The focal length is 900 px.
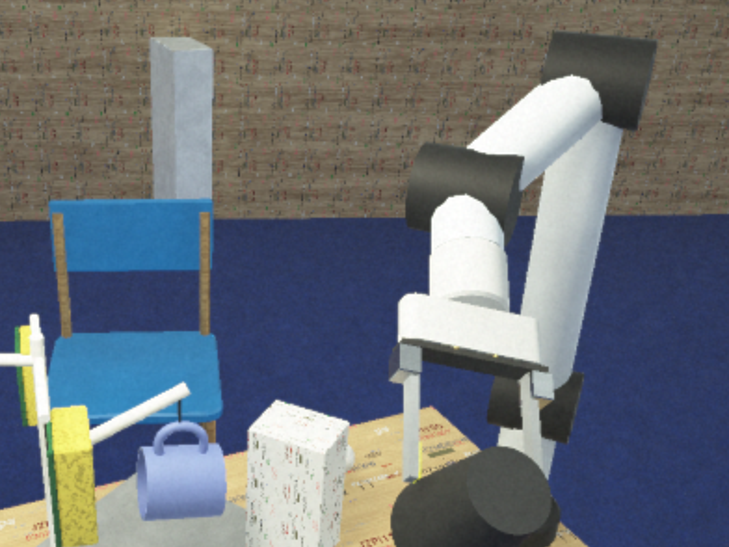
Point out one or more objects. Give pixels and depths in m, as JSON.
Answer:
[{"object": "sponge", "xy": [71, 477], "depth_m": 0.743}, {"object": "cup", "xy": [469, 516], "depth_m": 0.631}, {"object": "box", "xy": [294, 486], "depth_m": 0.971}, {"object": "mug", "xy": [181, 477], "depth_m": 0.888}]

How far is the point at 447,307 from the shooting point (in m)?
0.76

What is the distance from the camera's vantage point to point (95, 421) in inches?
81.11

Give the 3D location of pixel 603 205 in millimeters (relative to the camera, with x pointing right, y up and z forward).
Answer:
(229, 65, 925)

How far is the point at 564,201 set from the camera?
0.92 m

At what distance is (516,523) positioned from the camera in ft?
2.06

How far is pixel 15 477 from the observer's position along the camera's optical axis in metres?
2.52

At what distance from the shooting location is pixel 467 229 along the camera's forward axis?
78.8 centimetres

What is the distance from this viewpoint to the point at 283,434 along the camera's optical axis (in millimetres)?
963

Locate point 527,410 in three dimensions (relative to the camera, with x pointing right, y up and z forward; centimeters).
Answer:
(12.9, -11.1, 74.6)

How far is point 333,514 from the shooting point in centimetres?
102.0

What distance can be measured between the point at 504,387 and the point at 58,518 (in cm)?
50.6
